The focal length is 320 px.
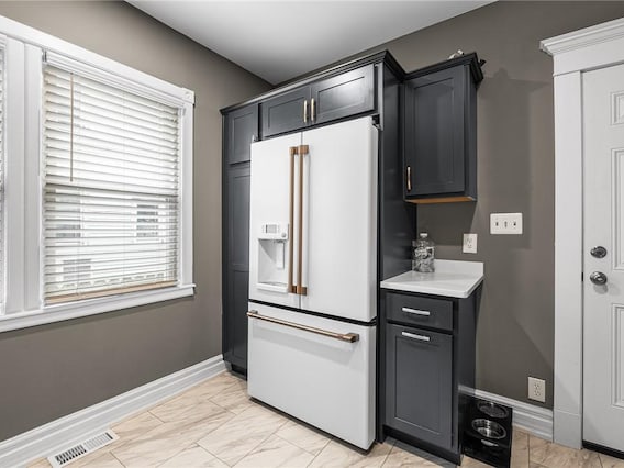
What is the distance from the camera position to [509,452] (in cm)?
172

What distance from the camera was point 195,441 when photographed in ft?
6.37

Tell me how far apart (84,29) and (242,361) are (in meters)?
2.56

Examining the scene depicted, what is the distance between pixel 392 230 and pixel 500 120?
40.4 inches

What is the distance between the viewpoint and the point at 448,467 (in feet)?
5.55

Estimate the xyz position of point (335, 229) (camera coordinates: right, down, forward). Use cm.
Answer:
(14, -3, 193)

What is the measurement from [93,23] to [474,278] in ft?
9.54

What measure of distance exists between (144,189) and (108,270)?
2.01 feet

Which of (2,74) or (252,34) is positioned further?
(252,34)

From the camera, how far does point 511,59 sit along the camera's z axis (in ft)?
6.81

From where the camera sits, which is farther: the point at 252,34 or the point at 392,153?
the point at 252,34

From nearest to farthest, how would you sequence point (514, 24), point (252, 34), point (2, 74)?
point (2, 74) → point (514, 24) → point (252, 34)

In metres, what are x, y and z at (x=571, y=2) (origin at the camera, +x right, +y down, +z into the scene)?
(1.53, -1.36, 1.90)

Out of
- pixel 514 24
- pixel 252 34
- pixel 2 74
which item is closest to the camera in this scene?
pixel 2 74

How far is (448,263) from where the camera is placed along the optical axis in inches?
89.6

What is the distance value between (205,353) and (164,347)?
1.32 feet

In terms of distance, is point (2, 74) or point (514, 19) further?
point (514, 19)

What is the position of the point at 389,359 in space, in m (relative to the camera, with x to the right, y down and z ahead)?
(0.44, 0.72, 1.85)

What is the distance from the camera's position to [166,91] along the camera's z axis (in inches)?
95.7

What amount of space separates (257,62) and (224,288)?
2.07 m

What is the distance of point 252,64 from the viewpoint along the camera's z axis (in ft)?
9.87

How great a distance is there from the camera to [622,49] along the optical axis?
171 cm

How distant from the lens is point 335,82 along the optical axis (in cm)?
209
